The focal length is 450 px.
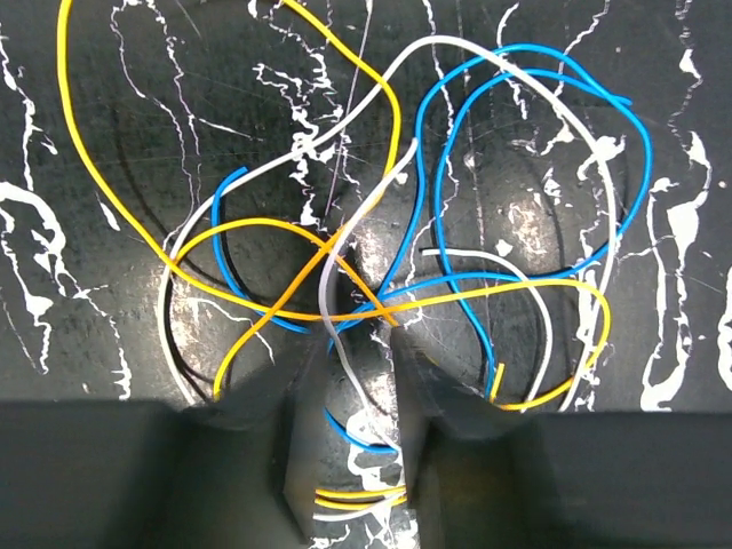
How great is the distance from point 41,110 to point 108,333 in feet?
0.251

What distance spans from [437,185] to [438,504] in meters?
0.122

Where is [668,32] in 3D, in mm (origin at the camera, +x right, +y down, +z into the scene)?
(116, -95, 170)

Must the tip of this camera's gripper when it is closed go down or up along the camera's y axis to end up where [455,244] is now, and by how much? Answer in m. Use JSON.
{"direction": "up", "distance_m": 0.032}

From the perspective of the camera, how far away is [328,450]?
175 millimetres

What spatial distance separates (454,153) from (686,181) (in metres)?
0.100

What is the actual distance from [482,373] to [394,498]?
0.063 metres

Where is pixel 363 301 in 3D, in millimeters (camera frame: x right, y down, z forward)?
(-2, 9, 168)

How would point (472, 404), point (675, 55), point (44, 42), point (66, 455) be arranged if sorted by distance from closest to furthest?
point (66, 455) < point (472, 404) < point (44, 42) < point (675, 55)

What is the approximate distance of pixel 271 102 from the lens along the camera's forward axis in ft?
0.502

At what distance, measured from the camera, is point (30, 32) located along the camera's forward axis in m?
0.139

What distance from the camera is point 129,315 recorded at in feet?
0.513

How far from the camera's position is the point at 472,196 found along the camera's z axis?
16.8 centimetres

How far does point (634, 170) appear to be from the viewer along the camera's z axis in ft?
0.580

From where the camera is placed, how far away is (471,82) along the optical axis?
16.2cm

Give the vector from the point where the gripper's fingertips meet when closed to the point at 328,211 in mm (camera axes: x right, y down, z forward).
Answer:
(-12, -44, 12)

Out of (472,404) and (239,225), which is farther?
(239,225)

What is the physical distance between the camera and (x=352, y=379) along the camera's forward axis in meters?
0.172

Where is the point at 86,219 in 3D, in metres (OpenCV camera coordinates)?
(-0.095, -0.020, 0.150)

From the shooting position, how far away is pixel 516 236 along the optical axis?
17.3 cm

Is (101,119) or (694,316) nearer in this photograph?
(101,119)

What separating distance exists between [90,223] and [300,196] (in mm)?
71

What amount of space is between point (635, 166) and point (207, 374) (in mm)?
185

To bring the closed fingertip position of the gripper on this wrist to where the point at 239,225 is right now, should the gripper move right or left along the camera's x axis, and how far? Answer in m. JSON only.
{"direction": "left", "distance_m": 0.043}

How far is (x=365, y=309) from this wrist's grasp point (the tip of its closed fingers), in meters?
0.020

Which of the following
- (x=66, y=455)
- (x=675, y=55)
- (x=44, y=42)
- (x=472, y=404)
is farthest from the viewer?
(x=675, y=55)

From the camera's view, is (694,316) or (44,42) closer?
(44,42)
